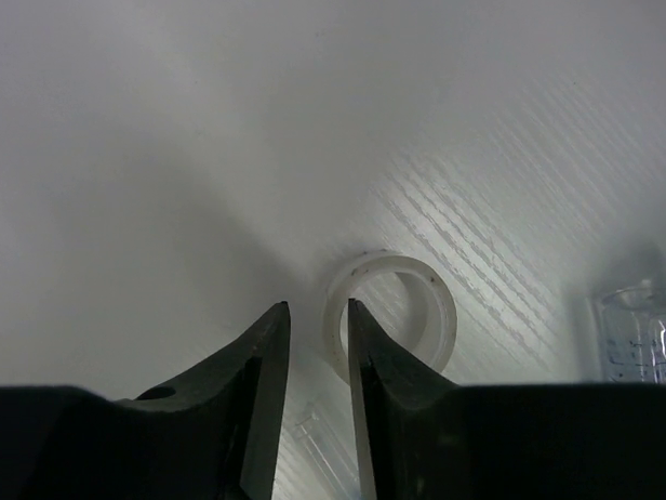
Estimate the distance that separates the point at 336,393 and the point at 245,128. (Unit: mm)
107 mm
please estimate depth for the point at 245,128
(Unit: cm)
15.6 cm
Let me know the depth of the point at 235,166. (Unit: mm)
157 mm
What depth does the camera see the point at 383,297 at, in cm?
16.6 cm
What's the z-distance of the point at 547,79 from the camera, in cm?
16.2 cm
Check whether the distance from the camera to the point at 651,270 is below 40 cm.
yes
